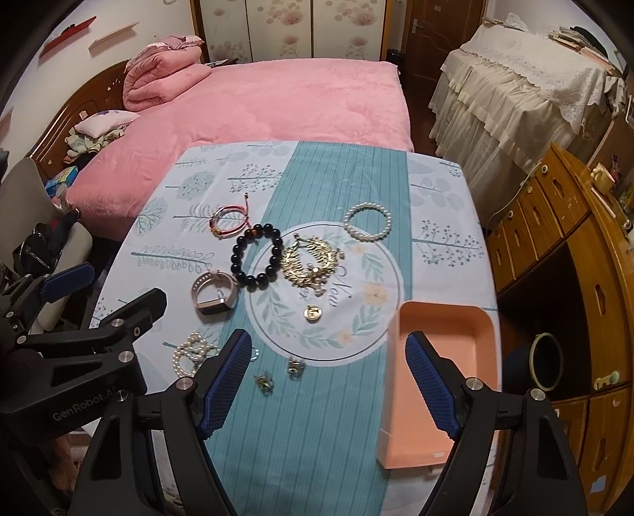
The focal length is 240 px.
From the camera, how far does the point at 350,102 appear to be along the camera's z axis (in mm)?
851

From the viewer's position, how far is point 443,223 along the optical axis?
0.369m

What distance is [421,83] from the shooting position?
2.243 m

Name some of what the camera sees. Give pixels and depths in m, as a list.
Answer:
- table [348, 179]: 0.414 m
- tray [443, 330]: 0.281 m

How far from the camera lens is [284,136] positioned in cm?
70.6

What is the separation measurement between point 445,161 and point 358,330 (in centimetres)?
42.7

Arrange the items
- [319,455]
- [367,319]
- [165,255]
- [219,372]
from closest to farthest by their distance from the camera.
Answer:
[219,372], [319,455], [367,319], [165,255]

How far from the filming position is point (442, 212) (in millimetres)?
381

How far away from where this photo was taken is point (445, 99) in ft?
4.834

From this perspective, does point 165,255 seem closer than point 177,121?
Yes

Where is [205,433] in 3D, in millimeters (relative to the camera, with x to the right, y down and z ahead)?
(-41, 54, 61)

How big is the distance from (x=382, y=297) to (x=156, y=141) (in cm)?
115.4

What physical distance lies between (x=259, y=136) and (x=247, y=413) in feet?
2.632

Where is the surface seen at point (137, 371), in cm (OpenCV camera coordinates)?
(-7.8, 4.0, 7.2)

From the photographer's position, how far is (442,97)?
60.62 inches

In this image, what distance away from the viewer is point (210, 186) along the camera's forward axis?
0.413 meters

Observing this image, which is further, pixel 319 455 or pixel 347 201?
pixel 347 201

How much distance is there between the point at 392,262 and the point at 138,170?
0.989 metres
